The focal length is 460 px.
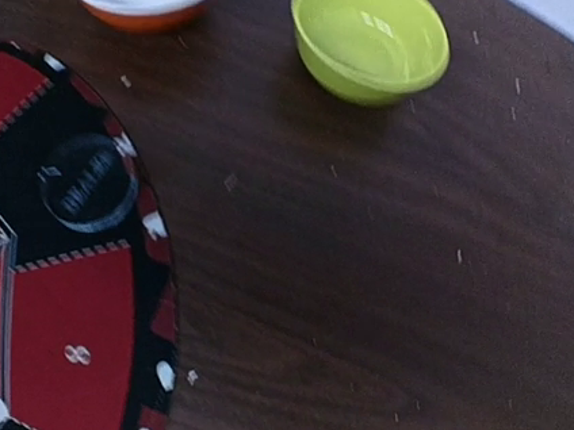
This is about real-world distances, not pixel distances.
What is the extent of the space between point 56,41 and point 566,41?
505mm

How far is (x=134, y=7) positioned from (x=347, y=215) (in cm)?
19.3

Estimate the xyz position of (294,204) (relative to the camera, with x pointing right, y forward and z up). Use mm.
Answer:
(5, 297, 7)

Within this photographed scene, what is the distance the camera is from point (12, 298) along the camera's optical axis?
24.1 cm

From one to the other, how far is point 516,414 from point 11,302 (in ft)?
1.14

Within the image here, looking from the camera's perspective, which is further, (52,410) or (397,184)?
(397,184)

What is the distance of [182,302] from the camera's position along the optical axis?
0.865 ft

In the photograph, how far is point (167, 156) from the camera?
0.29 meters

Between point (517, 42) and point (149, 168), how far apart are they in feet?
1.21

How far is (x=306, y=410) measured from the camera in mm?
256

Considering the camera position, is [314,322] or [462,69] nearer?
[314,322]

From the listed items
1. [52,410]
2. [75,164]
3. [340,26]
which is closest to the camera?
[52,410]

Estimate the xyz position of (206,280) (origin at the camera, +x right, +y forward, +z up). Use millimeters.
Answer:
(-48, 271, -39)

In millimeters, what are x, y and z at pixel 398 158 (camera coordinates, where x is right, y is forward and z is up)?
(80, 324, 41)

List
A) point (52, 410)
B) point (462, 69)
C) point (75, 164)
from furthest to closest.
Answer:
point (462, 69) → point (75, 164) → point (52, 410)

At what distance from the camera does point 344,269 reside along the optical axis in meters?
0.29

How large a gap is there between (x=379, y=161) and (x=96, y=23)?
0.789ft

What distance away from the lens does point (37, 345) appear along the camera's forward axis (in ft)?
0.77

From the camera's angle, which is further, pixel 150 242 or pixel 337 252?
pixel 337 252

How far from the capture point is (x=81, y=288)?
0.826 feet

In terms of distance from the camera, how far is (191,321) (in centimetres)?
26.1

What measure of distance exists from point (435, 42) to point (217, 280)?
9.02 inches

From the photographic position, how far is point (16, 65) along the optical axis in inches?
11.51
